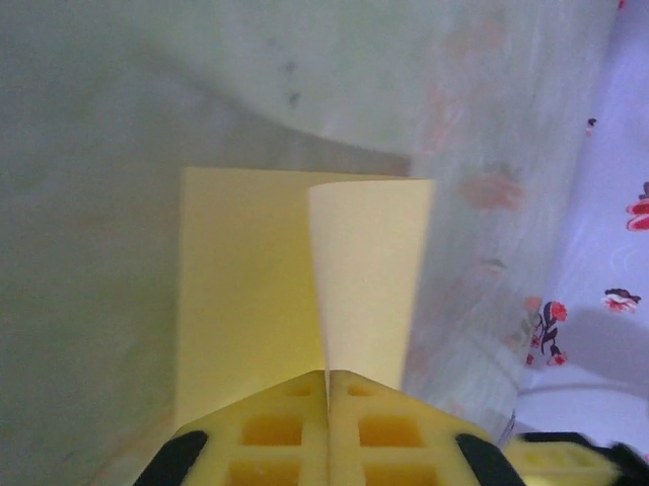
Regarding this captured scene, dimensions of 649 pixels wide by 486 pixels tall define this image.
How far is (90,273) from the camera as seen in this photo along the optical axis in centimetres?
6.5

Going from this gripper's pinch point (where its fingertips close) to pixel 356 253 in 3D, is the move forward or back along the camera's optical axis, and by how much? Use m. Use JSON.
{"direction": "forward", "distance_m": 0.037}

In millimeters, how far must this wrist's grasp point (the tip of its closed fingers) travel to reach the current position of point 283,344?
21

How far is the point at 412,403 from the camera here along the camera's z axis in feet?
0.241

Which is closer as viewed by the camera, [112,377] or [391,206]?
[112,377]

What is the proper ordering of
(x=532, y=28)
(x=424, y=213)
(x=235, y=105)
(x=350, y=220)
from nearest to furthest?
(x=235, y=105)
(x=350, y=220)
(x=424, y=213)
(x=532, y=28)

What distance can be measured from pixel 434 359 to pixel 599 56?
1.629ft

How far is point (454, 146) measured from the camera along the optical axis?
17.9 cm

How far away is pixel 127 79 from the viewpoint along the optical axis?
63mm

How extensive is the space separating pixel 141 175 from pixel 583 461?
22.3cm

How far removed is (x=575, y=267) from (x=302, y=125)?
0.655 m

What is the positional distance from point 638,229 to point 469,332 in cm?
46.2

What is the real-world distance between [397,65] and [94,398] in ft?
0.392

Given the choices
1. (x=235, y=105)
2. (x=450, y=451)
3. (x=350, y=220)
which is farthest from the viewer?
(x=350, y=220)

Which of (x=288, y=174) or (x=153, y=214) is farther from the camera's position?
(x=288, y=174)

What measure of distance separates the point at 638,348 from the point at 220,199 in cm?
69.7

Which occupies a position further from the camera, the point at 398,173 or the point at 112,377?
the point at 398,173

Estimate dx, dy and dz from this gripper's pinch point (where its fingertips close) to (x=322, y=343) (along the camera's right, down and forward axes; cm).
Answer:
(-0.2, 0.3, 3.2)

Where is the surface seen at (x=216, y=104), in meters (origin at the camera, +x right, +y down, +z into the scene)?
(-0.021, -0.027, 0.077)

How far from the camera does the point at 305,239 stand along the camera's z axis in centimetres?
10.9

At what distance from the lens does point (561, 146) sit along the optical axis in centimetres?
42.0

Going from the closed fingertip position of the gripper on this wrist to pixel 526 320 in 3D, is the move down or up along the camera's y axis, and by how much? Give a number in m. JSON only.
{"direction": "down", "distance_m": 0.072}

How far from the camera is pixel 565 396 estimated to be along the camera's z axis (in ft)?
2.047

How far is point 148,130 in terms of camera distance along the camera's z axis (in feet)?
0.222

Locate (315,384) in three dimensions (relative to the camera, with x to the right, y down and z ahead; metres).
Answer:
(-0.002, 0.029, 0.082)

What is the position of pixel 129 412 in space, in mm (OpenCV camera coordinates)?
(-38, 33, 77)

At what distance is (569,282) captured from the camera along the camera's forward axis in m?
0.620
